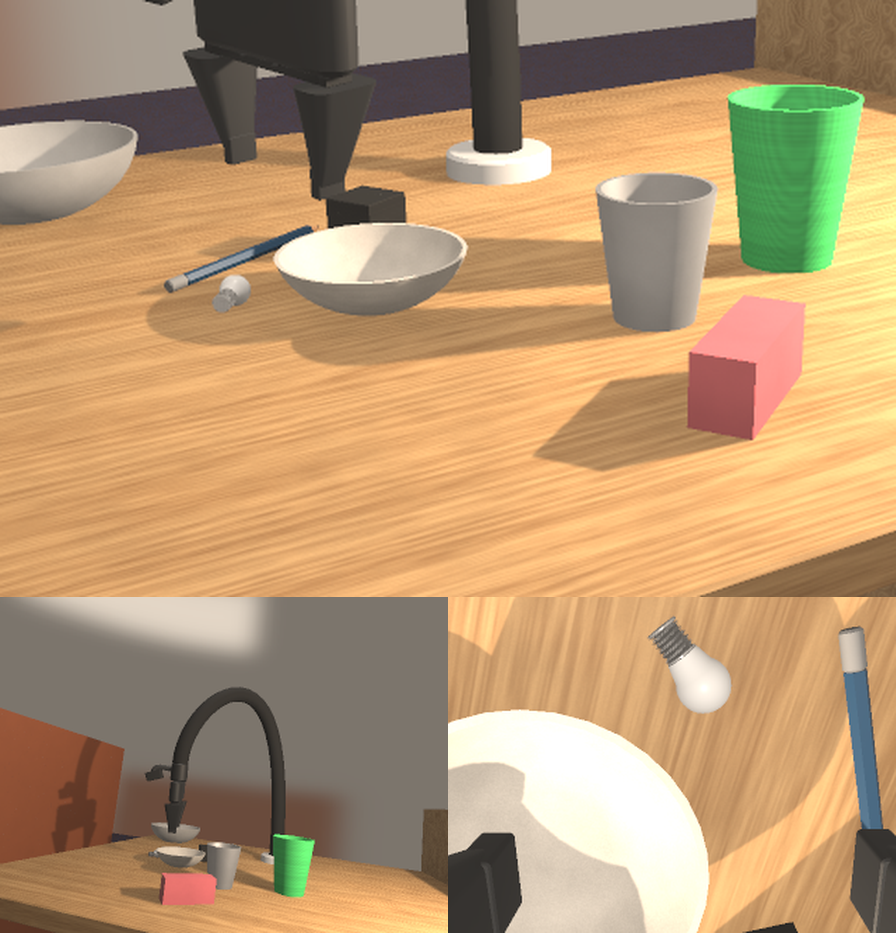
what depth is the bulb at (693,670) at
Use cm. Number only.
18.1
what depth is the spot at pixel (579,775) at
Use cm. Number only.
20.1
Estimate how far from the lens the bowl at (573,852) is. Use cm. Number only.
21.1
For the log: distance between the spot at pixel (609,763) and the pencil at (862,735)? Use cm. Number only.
9.5
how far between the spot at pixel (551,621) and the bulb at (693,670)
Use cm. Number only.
5.3
